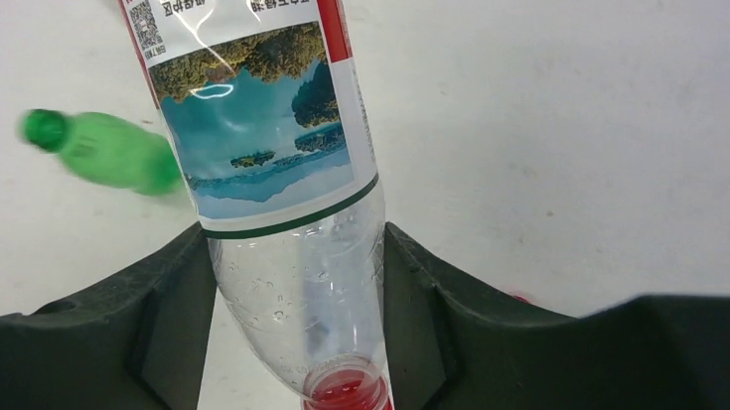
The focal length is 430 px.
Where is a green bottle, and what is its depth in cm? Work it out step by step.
Position in the image: (114, 153)
Opposite edges: (94, 182), (110, 116)
Span in the image = sqrt((110 - 94)**2 + (182 - 116)**2) = 68 px
True span ~ 5.5 cm
Depth = focal length * true span / span in the image = 430 * 5.5 / 68 = 34.8 cm
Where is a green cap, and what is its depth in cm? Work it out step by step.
Position in the image: (44, 125)
Opposite edges: (37, 145), (54, 110)
Span in the image = sqrt((54 - 37)**2 + (145 - 110)**2) = 39 px
True span ~ 2.7 cm
Depth = focal length * true span / span in the image = 430 * 2.7 / 39 = 29.8 cm
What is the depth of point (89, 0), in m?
0.522
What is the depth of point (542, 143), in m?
0.350
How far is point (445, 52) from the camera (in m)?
0.386
